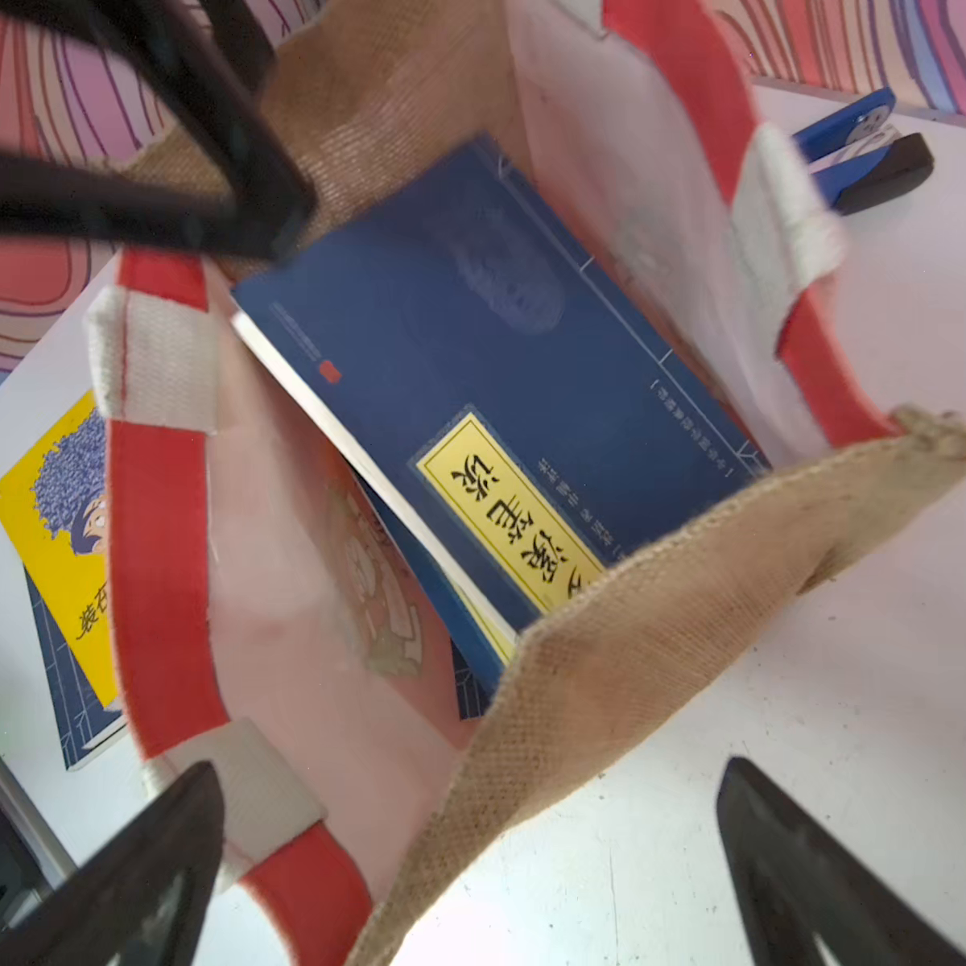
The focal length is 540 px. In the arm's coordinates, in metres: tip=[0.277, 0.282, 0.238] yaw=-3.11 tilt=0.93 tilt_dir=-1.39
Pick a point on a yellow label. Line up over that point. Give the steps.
Yellow label: at (492, 494)
Where the gripper would land: (554, 771)
Gap right in the image ≈ -0.009 m
Gap up in the image ≈ 0.086 m
Image right, in the arm's axes = (cos(yaw), sin(yaw)) = (cos(-3.11), sin(-3.11)) = (-1.000, -0.032)
Image up, in the arm's axes = (-sin(yaw), cos(yaw)) = (0.032, -1.000)
Move = gap right × image right + gap up × image up = -0.009 × (-1.000, -0.032) + 0.086 × (0.032, -1.000) = (0.012, -0.086) m
Target = tip + move = (0.277, 0.282) + (0.012, -0.086) = (0.289, 0.196) m
Length of the move = √(0.012² + (-0.086)²) = 0.087 m
Lined up before the move (within 0.02 m)? 0.087 ≥ 0.02, so no
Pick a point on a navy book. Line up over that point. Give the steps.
Navy book: at (486, 377)
Where the gripper would land: (554, 771)
Gap right in the image ≈ -0.009 m
Gap up in the image ≈ 0.128 m
Image right, in the arm's axes = (cos(yaw), sin(yaw)) = (cos(-3.11), sin(-3.11)) = (-1.000, -0.032)
Image up, in the arm's axes = (-sin(yaw), cos(yaw)) = (0.032, -1.000)
Move = gap right × image right + gap up × image up = -0.009 × (-1.000, -0.032) + 0.128 × (0.032, -1.000) = (0.013, -0.128) m
Target = tip + move = (0.277, 0.282) + (0.013, -0.128) = (0.290, 0.154) m
Length of the move = √(0.013² + (-0.128)²) = 0.129 m
Lined up before the move (within 0.02 m)? 0.129 ≥ 0.02, so no
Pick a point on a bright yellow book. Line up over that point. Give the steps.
Bright yellow book: at (46, 497)
Where the gripper would land: (554, 771)
Gap right in the image ≈ -0.367 m
Gap up in the image ≈ 0.168 m
Image right, in the arm's axes = (cos(yaw), sin(yaw)) = (cos(-3.11), sin(-3.11)) = (-1.000, -0.032)
Image up, in the arm's axes = (-sin(yaw), cos(yaw)) = (0.032, -1.000)
Move = gap right × image right + gap up × image up = -0.367 × (-1.000, -0.032) + 0.168 × (0.032, -1.000) = (0.372, -0.156) m
Target = tip + move = (0.277, 0.282) + (0.372, -0.156) = (0.649, 0.126) m
Length of the move = √(0.372² + (-0.156)²) = 0.403 m
Lined up before the move (within 0.02 m)? 0.403 ≥ 0.02, so no
